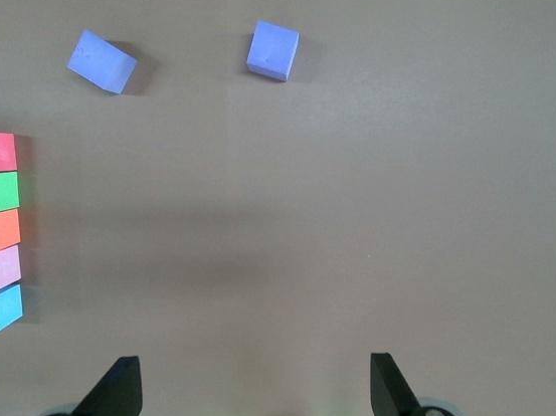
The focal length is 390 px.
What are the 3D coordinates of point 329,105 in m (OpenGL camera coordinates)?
(0.081, 0.163, -0.618)

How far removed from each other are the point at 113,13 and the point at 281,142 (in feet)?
1.065

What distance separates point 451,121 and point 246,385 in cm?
57.6

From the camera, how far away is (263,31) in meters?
0.550

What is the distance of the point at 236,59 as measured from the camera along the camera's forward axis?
0.612 m

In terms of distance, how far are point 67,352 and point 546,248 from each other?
0.859m

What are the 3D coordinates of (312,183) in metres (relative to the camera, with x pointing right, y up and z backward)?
(0.056, 0.040, -0.638)

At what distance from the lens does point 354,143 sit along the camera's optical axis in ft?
2.055

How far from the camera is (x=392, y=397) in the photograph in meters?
0.117

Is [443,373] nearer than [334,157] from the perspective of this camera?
No

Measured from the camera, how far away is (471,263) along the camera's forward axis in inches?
25.66

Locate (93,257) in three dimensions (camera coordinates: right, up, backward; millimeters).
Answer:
(-319, -86, -669)

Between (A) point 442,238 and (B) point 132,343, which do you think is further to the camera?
(B) point 132,343

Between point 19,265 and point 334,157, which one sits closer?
point 334,157

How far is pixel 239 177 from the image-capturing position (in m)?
0.640

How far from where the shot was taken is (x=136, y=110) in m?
0.628

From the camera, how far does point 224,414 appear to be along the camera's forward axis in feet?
2.329

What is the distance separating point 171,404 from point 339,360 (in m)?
0.322

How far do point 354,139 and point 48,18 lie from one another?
51.2cm

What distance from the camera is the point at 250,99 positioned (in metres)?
0.621

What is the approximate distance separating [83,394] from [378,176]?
664 mm
